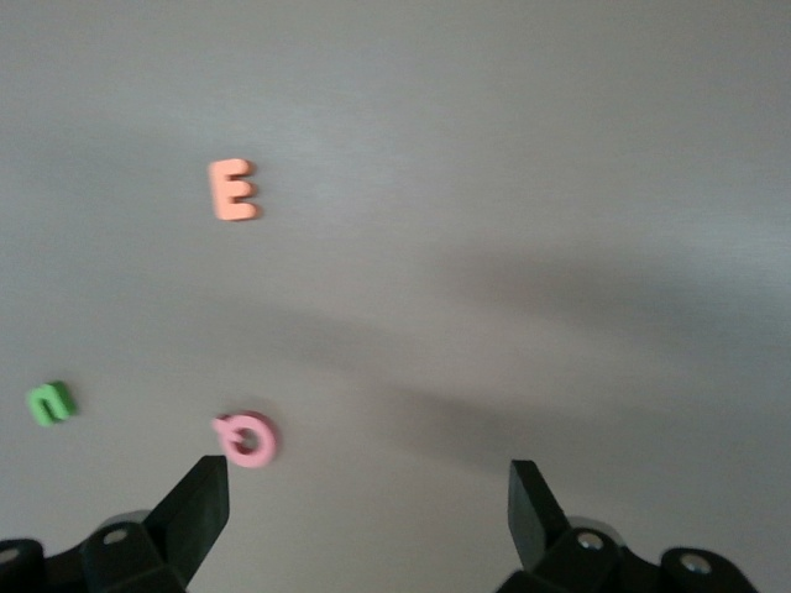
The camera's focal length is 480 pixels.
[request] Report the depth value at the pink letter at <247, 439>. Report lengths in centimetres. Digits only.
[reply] 28.6
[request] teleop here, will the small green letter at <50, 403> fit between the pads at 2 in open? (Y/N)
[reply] Y
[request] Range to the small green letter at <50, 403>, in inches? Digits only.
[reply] 12.0
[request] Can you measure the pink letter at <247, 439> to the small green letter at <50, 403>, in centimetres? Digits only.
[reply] 13.6
